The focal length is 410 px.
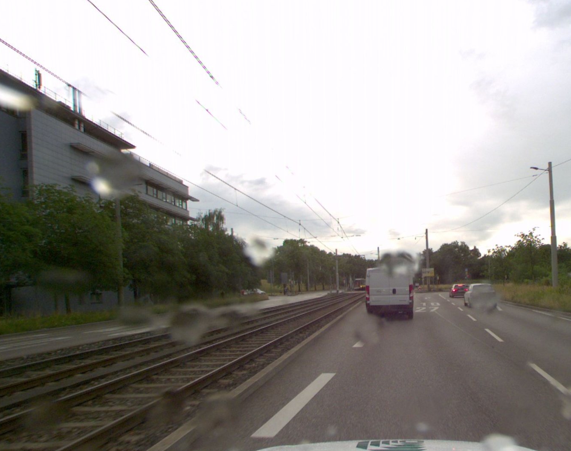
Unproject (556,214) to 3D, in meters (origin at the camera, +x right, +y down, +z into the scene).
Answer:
(22.94, -1.23, 31.43)

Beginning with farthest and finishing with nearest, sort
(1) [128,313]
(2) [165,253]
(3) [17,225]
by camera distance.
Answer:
1. (2) [165,253]
2. (1) [128,313]
3. (3) [17,225]

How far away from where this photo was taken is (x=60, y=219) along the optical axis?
31342 millimetres

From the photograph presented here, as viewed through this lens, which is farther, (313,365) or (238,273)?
(238,273)

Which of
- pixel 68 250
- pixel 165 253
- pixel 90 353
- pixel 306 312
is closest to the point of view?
pixel 90 353

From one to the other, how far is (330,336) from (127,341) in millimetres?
6243

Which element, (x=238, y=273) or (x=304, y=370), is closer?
(x=304, y=370)

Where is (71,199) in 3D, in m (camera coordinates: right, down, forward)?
(-15.06, -1.57, 35.71)

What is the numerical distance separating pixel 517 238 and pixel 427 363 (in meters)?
37.1

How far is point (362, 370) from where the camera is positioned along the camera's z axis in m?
6.58

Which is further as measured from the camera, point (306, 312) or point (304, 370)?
point (306, 312)

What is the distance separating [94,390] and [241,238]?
62740 mm

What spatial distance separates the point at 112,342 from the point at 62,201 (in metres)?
24.5

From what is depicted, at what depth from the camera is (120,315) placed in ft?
107

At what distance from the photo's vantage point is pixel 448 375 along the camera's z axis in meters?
5.74

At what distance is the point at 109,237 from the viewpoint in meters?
35.5

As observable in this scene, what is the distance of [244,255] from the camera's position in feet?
223

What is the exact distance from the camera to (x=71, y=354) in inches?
446

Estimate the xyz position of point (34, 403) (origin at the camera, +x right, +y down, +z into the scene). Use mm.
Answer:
(-3344, 2463, 6405)

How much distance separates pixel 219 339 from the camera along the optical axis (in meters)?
12.7

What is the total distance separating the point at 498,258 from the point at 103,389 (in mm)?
47378

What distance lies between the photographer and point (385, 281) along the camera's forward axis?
16109 millimetres

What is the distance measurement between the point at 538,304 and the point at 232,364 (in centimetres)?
1793
